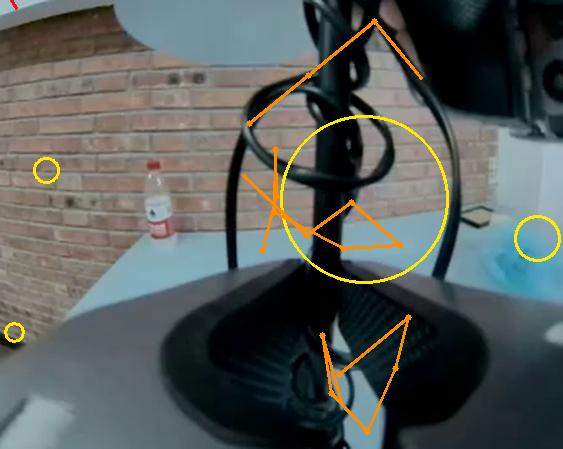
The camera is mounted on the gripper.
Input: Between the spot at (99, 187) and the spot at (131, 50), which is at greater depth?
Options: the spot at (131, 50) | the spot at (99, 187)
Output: the spot at (99, 187)
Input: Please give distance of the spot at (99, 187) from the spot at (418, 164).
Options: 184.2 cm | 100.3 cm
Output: 100.3 cm
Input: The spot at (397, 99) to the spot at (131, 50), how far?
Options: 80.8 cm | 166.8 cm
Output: 80.8 cm
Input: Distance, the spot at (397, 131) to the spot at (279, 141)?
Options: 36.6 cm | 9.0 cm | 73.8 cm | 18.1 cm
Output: 36.6 cm
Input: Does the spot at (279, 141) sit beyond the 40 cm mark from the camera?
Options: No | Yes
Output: Yes
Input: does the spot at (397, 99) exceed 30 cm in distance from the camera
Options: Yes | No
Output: Yes
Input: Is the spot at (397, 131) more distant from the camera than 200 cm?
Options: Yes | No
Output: No
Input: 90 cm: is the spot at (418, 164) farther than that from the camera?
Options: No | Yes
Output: No
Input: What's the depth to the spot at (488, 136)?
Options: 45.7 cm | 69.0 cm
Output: 69.0 cm
